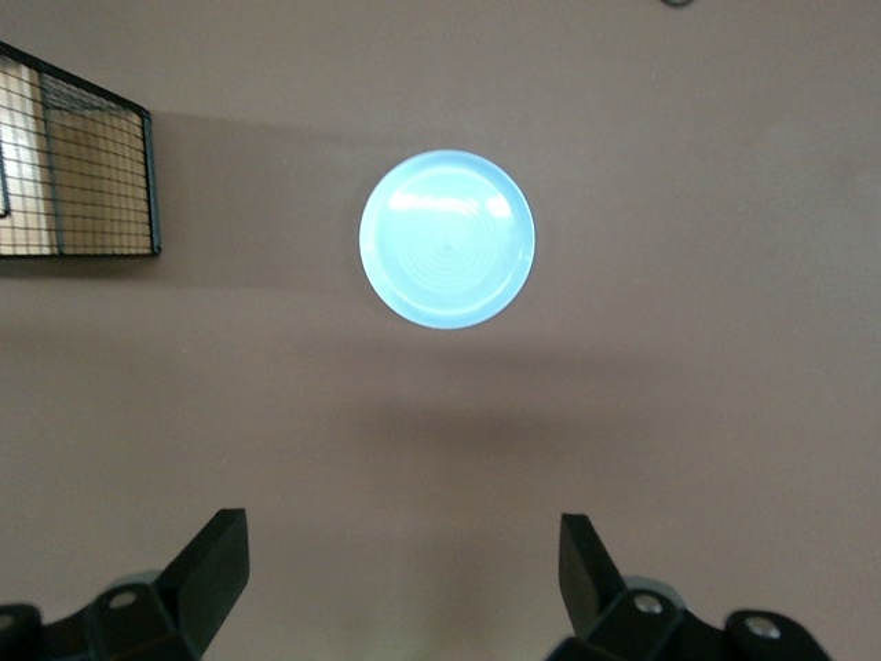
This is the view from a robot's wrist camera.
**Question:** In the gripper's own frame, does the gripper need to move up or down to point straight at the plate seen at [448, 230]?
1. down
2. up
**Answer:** 2.

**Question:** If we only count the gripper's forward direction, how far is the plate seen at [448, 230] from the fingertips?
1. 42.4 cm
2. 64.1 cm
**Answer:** 1.

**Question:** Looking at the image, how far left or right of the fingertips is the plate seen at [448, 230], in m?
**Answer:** right by 0.019 m

